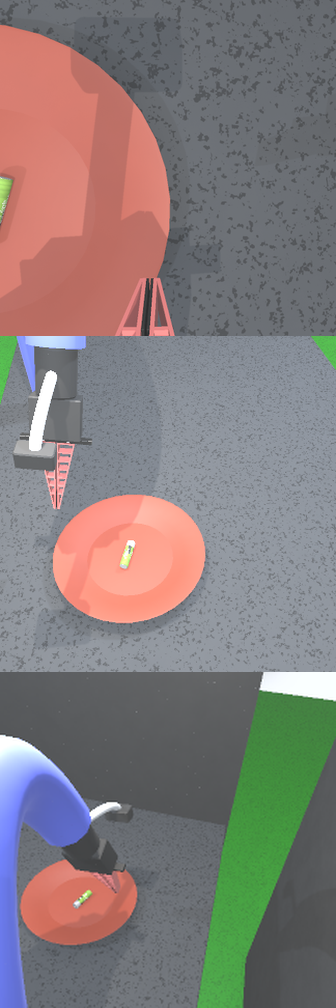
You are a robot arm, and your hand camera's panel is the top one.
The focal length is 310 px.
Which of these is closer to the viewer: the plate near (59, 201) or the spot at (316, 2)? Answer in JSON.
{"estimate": "plate near (59, 201)"}
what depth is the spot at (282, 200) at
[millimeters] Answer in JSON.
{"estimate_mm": 266}
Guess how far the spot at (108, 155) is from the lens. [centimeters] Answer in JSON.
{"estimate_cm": 23.6}
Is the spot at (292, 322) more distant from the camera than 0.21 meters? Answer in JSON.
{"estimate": true}
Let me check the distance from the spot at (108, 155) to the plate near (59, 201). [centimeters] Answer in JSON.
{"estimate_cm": 5.0}
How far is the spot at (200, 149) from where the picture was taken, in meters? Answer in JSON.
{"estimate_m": 0.257}
